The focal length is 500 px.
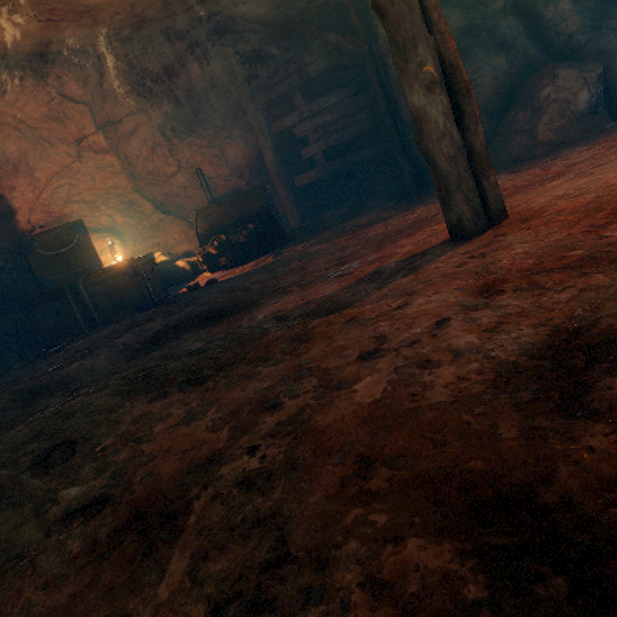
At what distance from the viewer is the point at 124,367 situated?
14.5ft

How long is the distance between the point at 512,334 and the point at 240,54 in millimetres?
10705

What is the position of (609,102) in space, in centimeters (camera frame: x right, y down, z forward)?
(541, -372, 879)

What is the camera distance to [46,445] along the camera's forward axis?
260cm

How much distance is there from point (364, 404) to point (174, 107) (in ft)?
39.8

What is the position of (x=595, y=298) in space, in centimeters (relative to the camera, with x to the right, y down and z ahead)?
(122, -5, 214)

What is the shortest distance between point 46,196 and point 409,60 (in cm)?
985

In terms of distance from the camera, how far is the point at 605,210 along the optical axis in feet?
11.4

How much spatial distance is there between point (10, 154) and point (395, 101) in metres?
8.08

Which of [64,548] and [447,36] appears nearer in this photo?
[64,548]

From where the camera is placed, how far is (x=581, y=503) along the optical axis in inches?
46.5

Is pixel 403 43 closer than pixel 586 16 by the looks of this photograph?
Yes

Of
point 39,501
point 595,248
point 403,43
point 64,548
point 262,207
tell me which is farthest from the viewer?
point 262,207

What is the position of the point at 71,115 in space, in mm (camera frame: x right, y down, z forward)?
(-5090, -4171, 10359)

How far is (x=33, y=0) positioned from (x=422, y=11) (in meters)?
6.44

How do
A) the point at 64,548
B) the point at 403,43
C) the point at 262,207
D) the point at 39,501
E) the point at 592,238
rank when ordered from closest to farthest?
the point at 64,548
the point at 39,501
the point at 592,238
the point at 403,43
the point at 262,207

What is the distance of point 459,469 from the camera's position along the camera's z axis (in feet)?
4.66

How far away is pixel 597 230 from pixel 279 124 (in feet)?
30.4

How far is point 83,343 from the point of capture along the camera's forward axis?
6.28 meters

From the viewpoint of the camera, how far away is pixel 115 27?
945cm

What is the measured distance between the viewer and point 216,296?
6.15 meters

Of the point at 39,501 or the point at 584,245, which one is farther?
the point at 584,245

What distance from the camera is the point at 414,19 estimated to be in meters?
3.88
